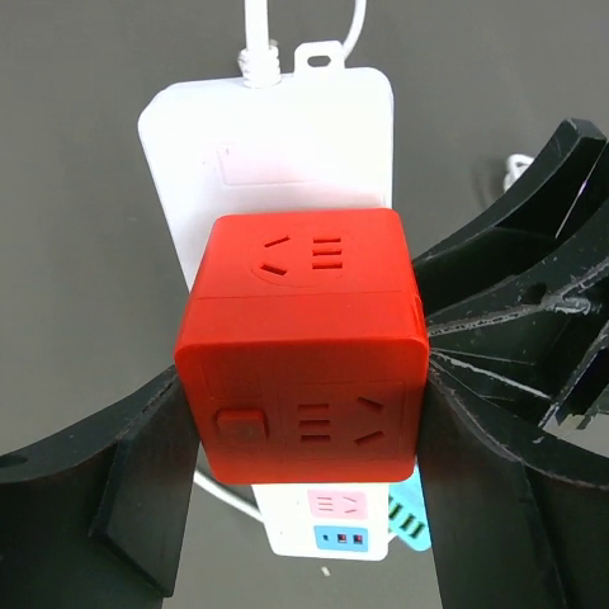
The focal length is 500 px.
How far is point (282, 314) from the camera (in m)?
0.117
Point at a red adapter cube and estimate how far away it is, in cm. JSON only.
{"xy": [303, 345], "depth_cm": 11.1}
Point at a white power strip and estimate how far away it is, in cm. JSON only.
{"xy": [315, 520], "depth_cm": 22.5}
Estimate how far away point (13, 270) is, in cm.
37.8
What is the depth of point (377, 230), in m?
0.144
